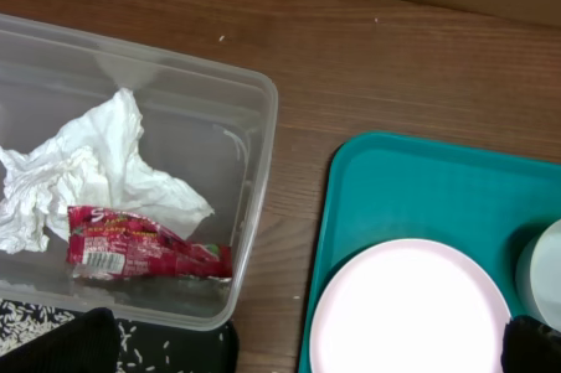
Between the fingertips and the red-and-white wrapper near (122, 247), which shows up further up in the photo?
The red-and-white wrapper near (122, 247).
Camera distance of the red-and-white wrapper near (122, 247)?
Approx. 32.7 cm.
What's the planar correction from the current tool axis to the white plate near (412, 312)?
9.3 cm right, then 19.5 cm down.
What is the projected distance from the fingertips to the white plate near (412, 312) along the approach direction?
Approx. 21.3 cm.
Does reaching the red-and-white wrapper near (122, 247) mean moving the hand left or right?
Left.
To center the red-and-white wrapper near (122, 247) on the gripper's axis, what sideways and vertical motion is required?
15.5 cm left, then 11.5 cm down.
